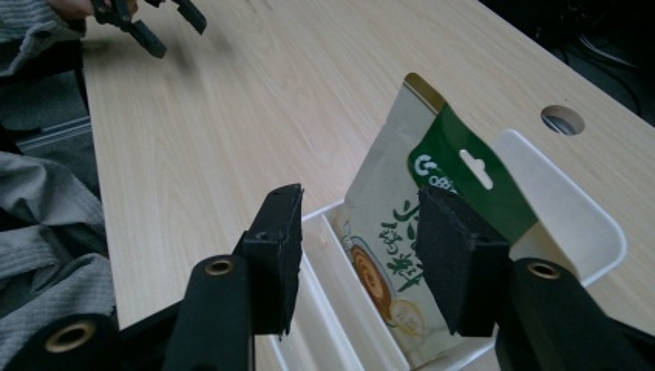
What depth would a depth sensor at the camera report for the surface at (385,176)?
21.5 cm
Let me know the depth of the packet at (379,211).
22.8 cm
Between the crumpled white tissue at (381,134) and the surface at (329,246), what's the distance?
I can't see the crumpled white tissue here.
